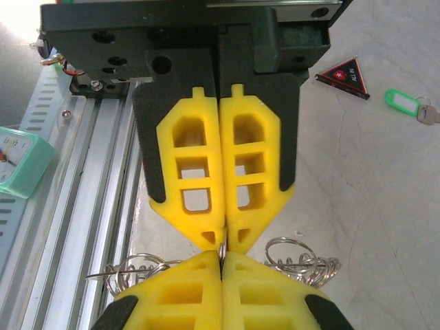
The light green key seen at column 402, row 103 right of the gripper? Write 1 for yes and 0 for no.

1

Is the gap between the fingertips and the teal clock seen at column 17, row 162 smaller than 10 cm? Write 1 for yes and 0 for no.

0

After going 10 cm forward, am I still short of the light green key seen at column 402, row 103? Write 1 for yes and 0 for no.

1

